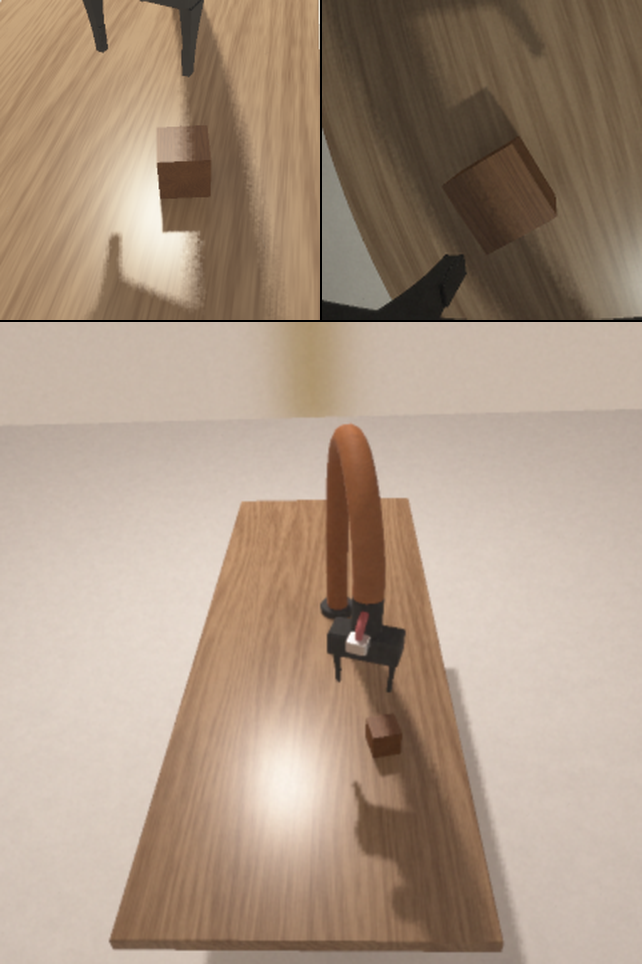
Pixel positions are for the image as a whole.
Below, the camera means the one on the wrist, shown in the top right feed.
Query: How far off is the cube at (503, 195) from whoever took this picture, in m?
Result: 0.233 m
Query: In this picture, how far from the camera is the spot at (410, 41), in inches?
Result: 11.3 in
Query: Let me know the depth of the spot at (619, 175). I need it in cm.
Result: 27.2 cm
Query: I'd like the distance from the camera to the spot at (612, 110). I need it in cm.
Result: 26.4 cm
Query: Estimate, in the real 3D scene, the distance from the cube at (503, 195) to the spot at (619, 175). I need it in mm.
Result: 105 mm
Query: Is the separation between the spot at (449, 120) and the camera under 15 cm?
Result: No
